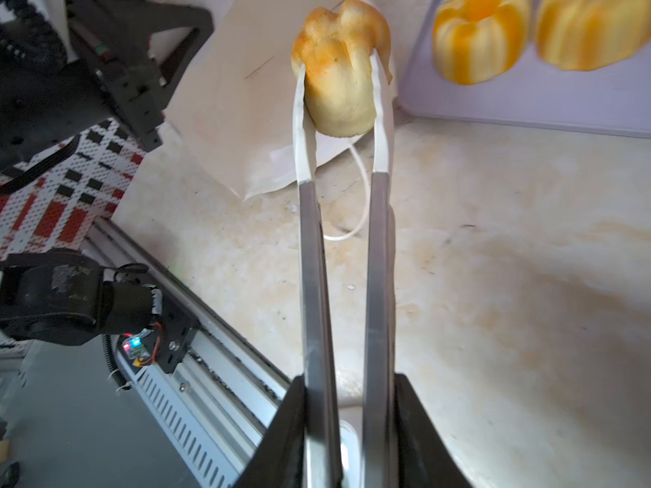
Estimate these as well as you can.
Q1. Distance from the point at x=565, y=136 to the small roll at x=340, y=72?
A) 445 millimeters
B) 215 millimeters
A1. B) 215 millimeters

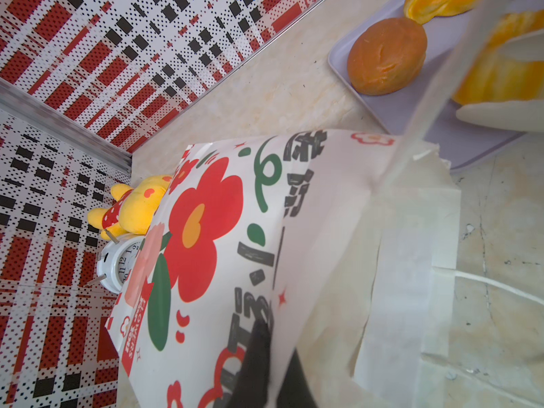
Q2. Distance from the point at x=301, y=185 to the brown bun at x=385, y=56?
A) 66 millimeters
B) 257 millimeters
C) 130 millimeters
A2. B) 257 millimeters

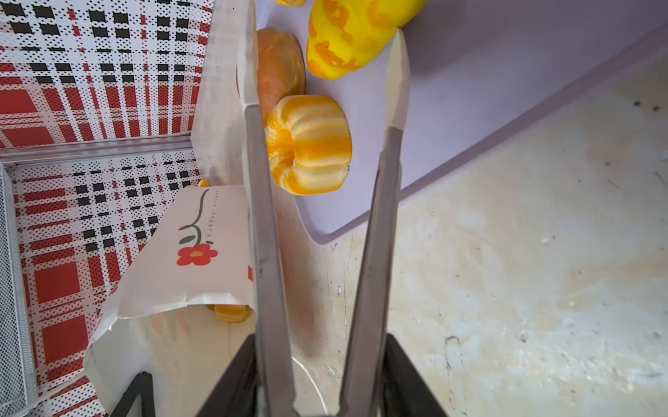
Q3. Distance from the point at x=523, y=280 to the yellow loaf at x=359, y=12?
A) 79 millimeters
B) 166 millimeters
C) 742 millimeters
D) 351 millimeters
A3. B) 166 millimeters

